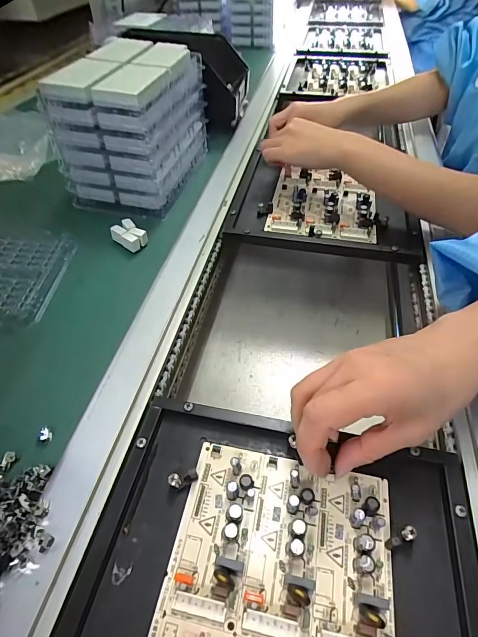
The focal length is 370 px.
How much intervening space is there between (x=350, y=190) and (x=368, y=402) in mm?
374

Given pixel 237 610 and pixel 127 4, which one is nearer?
pixel 237 610

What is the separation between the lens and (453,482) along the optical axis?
25.4cm

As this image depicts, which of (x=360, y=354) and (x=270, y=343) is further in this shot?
(x=270, y=343)

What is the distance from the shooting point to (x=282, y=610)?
217 millimetres

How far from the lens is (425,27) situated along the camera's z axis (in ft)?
4.42

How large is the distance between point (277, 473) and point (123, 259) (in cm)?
28.6

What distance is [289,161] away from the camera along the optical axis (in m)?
0.46

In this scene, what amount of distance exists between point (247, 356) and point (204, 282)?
0.381 feet

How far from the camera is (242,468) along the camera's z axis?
0.27 m

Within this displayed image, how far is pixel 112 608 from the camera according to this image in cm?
21.8

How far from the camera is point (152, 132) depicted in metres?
0.40

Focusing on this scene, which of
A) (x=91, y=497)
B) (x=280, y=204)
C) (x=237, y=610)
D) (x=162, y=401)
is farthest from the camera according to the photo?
(x=280, y=204)

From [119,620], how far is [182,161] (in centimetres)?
47.6

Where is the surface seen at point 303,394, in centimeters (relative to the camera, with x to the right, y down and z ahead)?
(4.4, 5.2, 25.4)

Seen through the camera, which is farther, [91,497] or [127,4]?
[127,4]

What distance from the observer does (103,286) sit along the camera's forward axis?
404 mm

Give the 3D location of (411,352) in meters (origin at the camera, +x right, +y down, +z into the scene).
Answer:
(0.108, 0.021, 0.231)

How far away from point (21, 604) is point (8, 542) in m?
0.04

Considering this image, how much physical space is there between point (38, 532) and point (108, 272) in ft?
0.85

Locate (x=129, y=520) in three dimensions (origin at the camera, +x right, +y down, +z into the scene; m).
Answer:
(-0.074, 0.136, 0.249)

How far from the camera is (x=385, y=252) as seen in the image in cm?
41.5

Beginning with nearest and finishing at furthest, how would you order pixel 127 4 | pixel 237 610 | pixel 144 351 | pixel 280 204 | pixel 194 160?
pixel 237 610 → pixel 144 351 → pixel 280 204 → pixel 194 160 → pixel 127 4
